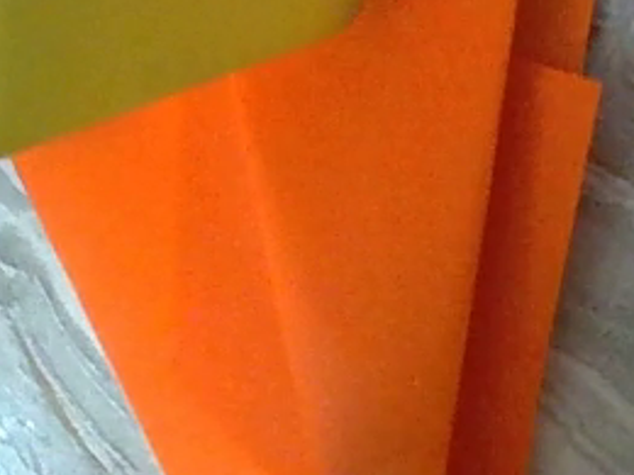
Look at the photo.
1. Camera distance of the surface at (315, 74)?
91 mm
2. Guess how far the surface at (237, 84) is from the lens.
98 mm
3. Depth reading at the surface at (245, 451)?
110 mm
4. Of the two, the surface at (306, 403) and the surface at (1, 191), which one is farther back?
the surface at (1, 191)
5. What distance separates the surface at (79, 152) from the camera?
117 mm
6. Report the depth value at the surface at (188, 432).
116 mm
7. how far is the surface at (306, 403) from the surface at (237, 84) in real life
35 mm
